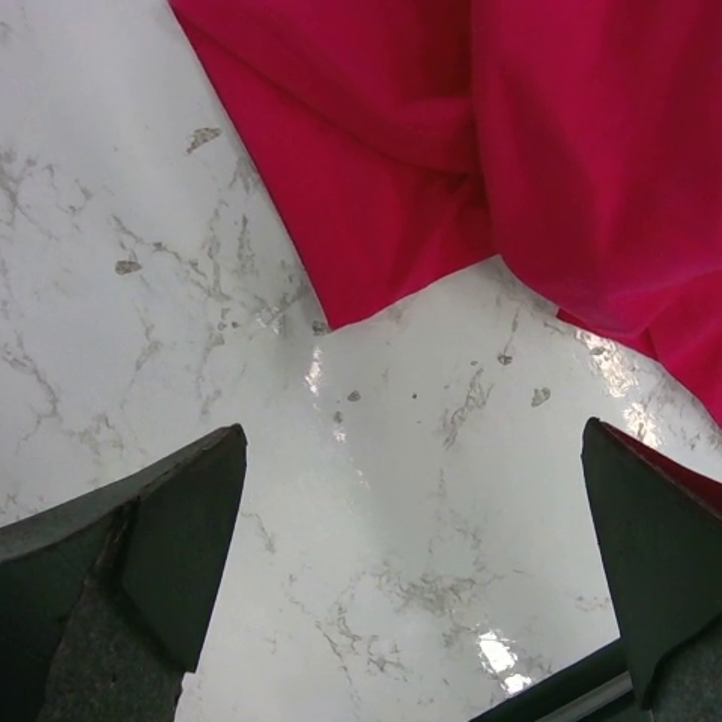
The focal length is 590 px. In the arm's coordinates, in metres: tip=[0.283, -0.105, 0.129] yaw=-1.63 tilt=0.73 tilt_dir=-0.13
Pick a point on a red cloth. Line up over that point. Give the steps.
Red cloth: at (671, 164)
Where the gripper would land: (397, 364)
Error right in the image ≈ 0.088 m
Error up in the image ≈ 0.075 m
Image right, in the arm's axes = (cos(yaw), sin(yaw)) = (cos(-1.63), sin(-1.63)) = (-0.059, -0.998)
Image up, in the arm's axes = (-sin(yaw), cos(yaw)) = (0.998, -0.059)
Move = error right * image right + error up * image up = 0.088 * (-0.059, -0.998) + 0.075 * (0.998, -0.059) = (0.070, -0.092) m
Target = tip + move = (0.283, -0.105) + (0.070, -0.092) = (0.353, -0.197) m
Distance to move = sqrt(0.070^2 + (-0.092)^2) = 0.116 m
Already lined up (within 0.02 m)? 0.116 >= 0.02, so no
